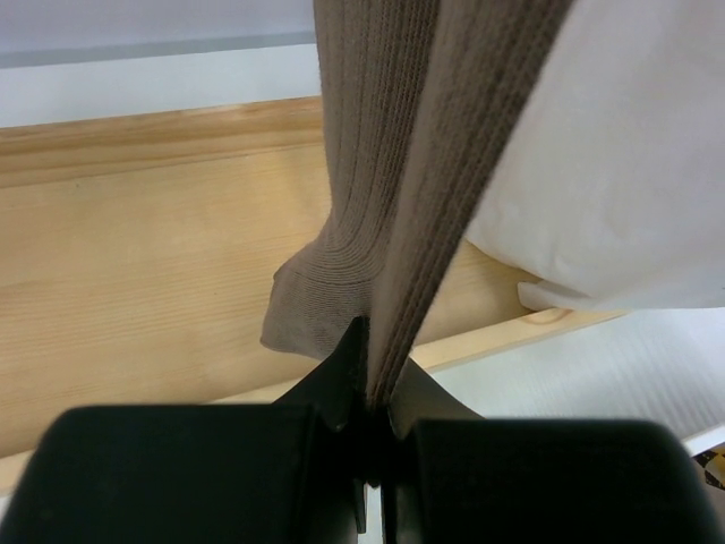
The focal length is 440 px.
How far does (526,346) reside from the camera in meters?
0.370

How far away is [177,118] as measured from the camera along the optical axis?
1.096 ft

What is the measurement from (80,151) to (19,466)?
217mm

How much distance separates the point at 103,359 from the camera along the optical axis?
303mm

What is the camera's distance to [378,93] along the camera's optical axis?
0.091 metres

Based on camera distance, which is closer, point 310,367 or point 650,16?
point 650,16

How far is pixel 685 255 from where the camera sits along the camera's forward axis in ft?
0.810

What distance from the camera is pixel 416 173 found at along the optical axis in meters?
0.075

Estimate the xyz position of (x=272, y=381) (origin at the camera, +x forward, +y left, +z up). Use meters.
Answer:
(0.319, 0.069, -0.078)

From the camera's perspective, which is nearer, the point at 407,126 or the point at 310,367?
the point at 407,126

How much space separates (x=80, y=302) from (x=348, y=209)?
0.278 metres

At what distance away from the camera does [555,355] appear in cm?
37.2

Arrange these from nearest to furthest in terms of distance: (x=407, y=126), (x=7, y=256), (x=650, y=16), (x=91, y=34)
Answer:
(x=407, y=126) → (x=650, y=16) → (x=7, y=256) → (x=91, y=34)

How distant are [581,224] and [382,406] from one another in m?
0.286

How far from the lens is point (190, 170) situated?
14.55 inches

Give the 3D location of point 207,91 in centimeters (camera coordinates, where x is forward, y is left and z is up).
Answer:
(41.4, 15.1, 17.1)

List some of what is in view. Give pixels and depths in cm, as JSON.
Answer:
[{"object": "sock", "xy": [380, 170], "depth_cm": 10.5}]

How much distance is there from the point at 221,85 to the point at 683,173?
0.382 metres
